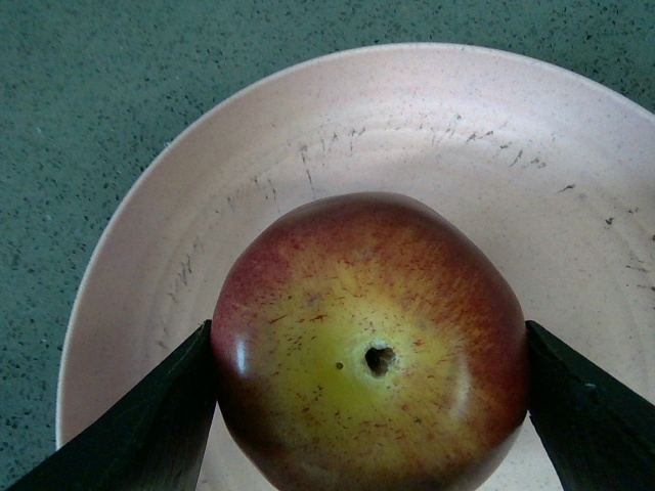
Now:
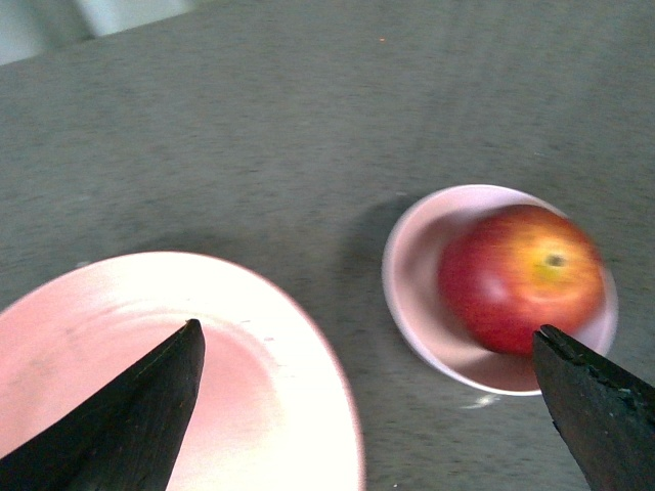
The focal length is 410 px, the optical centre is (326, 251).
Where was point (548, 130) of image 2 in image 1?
out of view
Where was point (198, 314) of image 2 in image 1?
[489, 160]
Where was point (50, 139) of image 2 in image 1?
out of view
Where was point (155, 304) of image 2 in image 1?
[426, 131]
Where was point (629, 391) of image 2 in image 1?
on the gripper
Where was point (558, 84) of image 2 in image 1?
out of view
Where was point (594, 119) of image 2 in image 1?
out of view
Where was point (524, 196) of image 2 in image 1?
out of view
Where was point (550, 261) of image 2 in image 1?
moved
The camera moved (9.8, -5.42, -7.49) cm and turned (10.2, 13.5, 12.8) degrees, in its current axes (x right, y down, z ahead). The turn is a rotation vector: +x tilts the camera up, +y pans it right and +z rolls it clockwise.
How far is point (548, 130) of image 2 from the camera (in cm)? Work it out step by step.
Same point in image 1: out of view, so can't triangulate
Depth ≈ 32.9 cm
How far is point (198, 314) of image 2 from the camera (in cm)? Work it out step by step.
Same point in image 1: (489, 160)
Lens distortion: small
Corrected for the turn = (489, 160) rotated by (-10.2, -13.5, -12.8) degrees = (369, 217)
Shift in x = 369 − 198 = 171 px
Pixels from centre = 369 − 326 = 43 px
Depth = (focal length × move right − pixels from centre × move ahead) ÷ shift = (410 × 9.8 − 43 × (-7.49)) ÷ 171 = (4018 − (-322.07)) ÷ 171 = 4340.07 ÷ 171 = 25.4 cm
